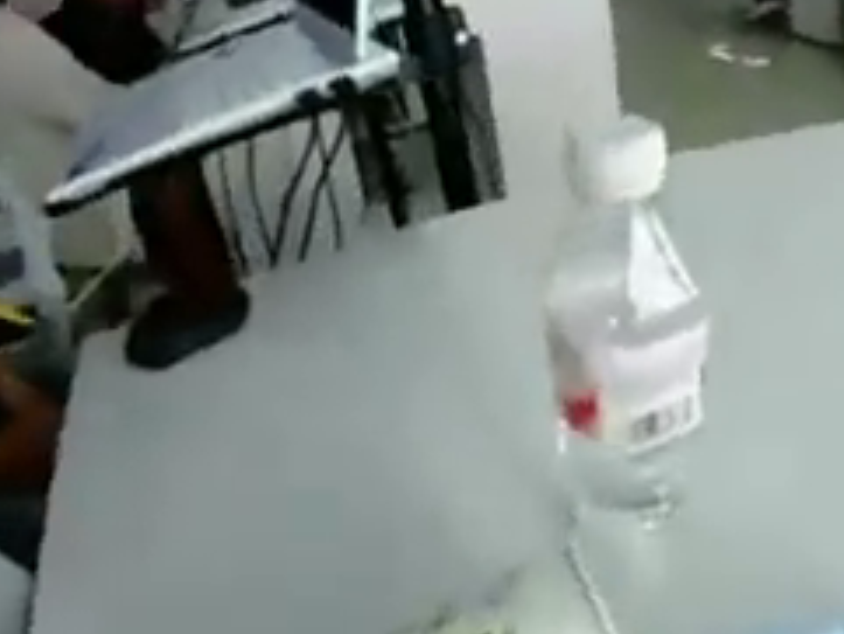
What's the grasp width for the bottle?
Options: 26 mm | 115 mm | 55 mm | 240 mm
55 mm
Report the depth value at the bottle.
Options: 240 mm | 141 mm
240 mm
